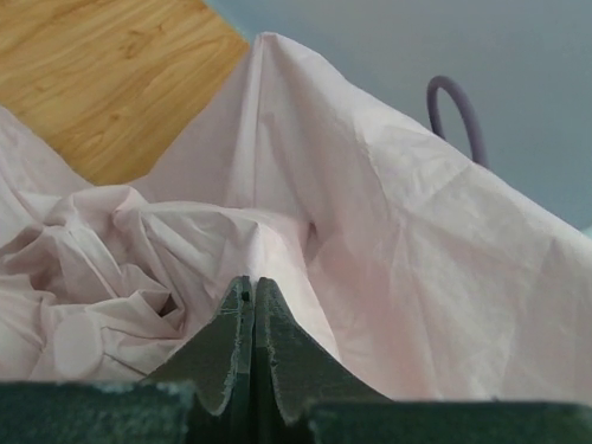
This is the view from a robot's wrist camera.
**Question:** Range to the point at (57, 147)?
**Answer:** 0.517 metres

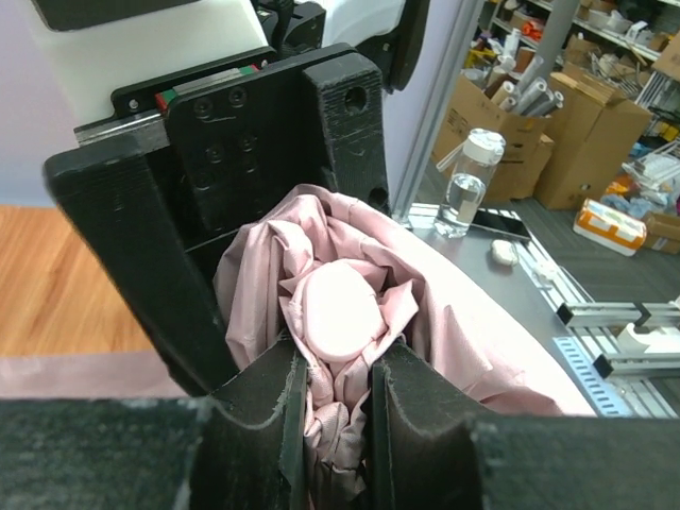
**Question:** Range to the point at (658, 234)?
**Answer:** 2.853 metres

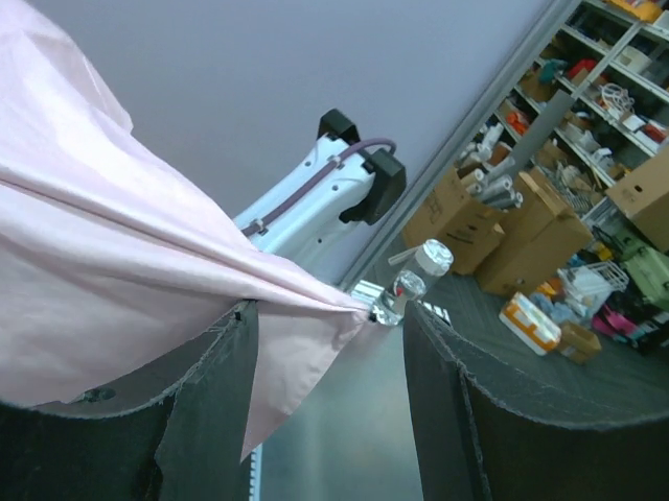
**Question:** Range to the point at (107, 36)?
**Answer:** 0.620 metres

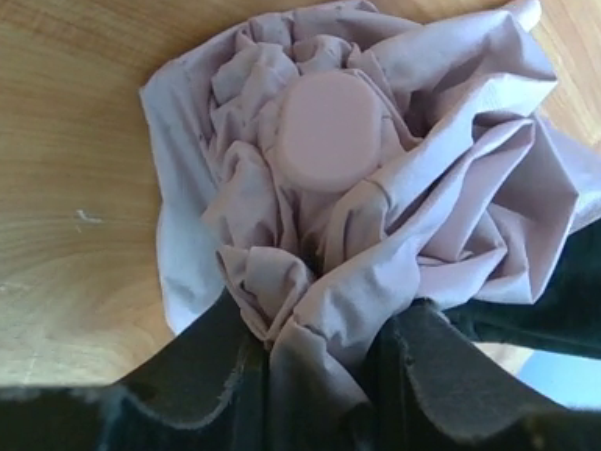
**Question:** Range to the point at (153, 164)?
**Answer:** 0.134 metres

